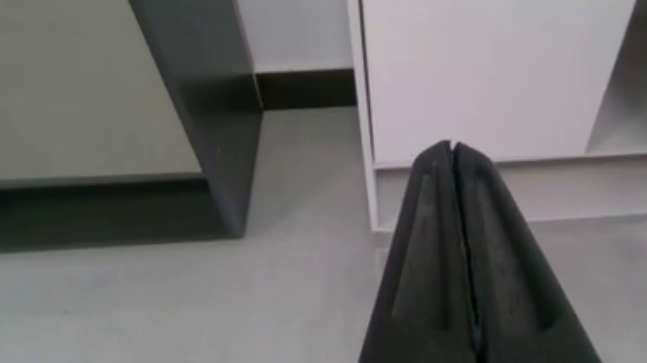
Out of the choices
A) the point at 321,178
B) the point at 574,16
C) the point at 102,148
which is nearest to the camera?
the point at 574,16

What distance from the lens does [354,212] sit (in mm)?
758

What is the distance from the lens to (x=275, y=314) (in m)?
0.678

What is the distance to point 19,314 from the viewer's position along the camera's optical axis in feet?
2.385

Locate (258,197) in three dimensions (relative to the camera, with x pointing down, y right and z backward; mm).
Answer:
(23, -86, -798)

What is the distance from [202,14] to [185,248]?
0.977ft

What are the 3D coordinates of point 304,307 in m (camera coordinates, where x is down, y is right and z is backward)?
(0.152, -0.020, -0.679)

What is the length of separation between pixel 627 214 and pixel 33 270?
0.766 meters

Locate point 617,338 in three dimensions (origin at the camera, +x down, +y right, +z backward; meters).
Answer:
(0.182, 0.338, -0.599)

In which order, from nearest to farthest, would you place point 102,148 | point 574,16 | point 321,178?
1. point 574,16
2. point 102,148
3. point 321,178

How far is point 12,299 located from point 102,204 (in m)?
0.151

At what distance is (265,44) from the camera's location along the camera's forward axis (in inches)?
32.63

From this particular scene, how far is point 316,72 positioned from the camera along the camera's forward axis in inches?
33.45

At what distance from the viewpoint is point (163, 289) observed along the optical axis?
72.2 cm

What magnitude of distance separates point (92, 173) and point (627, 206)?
64.8 cm

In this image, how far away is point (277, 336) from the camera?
2.165 feet

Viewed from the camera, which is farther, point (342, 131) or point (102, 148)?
point (342, 131)

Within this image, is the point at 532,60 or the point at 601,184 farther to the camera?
the point at 601,184

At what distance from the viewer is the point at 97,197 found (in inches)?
31.27

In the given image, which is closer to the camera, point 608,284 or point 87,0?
point 87,0

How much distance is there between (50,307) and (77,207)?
0.134 meters

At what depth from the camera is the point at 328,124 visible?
0.873 metres

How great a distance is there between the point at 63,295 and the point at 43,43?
0.341 metres
